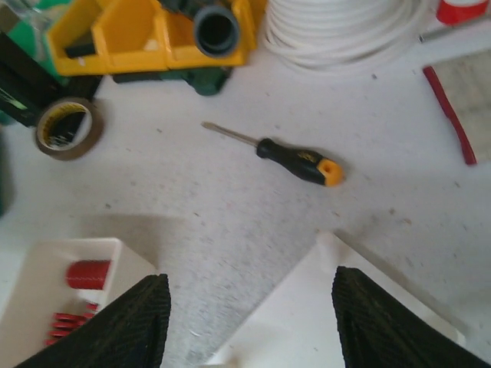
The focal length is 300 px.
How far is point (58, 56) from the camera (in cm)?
50.8
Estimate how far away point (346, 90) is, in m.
0.348
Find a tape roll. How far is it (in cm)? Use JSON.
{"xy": [69, 146], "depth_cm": 42.8}
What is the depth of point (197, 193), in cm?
34.2
